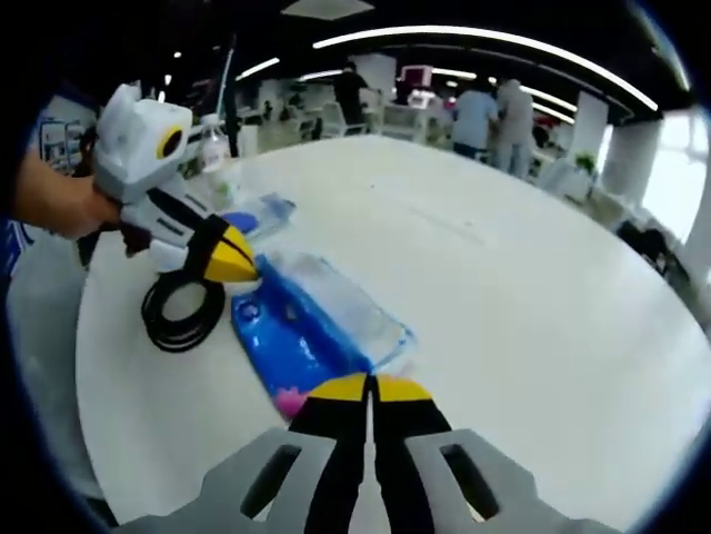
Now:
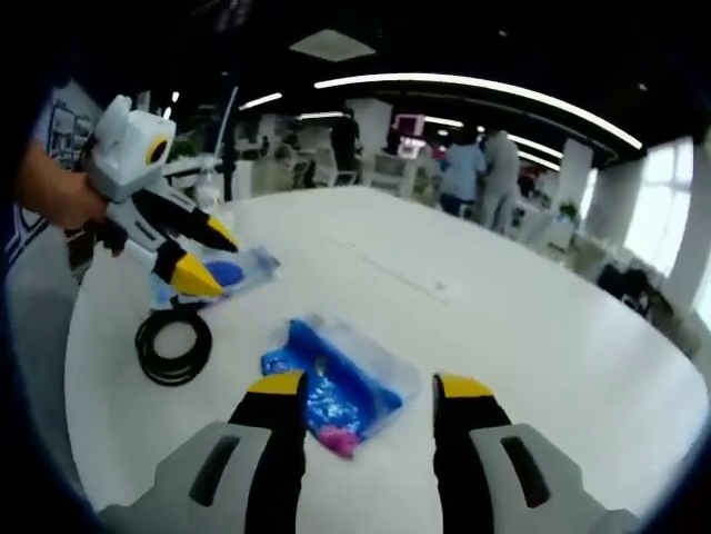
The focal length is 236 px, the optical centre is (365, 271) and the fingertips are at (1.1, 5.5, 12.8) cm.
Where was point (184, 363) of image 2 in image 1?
[193, 324]
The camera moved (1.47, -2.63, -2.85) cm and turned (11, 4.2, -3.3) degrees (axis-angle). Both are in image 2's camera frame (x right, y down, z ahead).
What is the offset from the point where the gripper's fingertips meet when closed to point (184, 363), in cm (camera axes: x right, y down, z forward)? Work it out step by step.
Match in image 1: (193, 324)
Lens distortion: too large to triangulate
Depth ≈ 18.0 cm
Right of the camera ≈ -19.2 cm
Down from the camera ≈ 9.7 cm
From the fingertips = (right, down, depth) − fingertips = (-19.2, 9.7, 18.0) − (1.1, 5.5, 12.8) = (-20.3, 4.2, 5.2) cm
Between the fingers? no
